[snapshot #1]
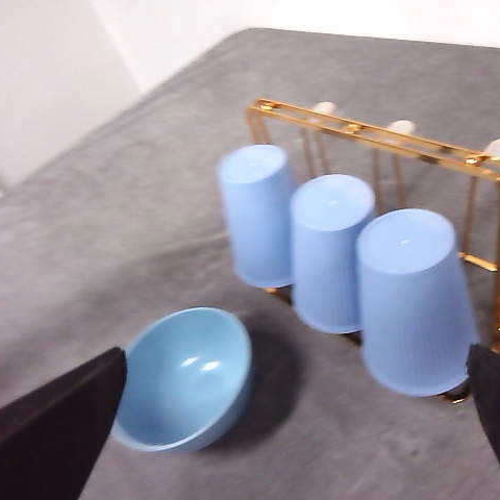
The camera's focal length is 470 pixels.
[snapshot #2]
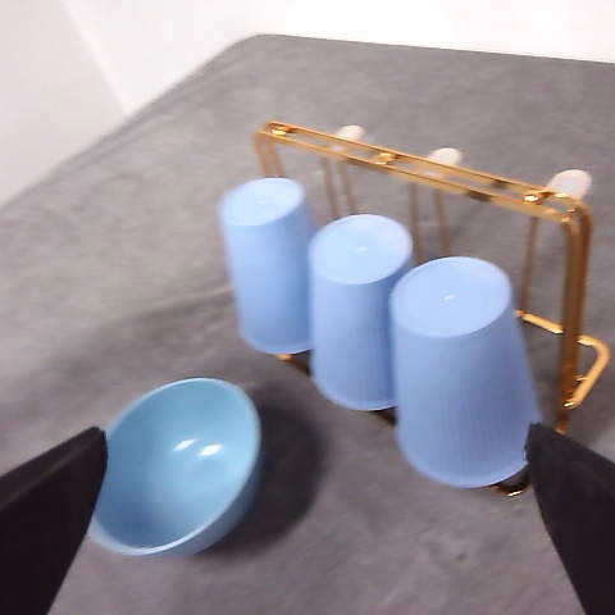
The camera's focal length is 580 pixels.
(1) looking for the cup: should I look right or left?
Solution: right
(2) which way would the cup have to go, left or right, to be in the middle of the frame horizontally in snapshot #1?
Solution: left
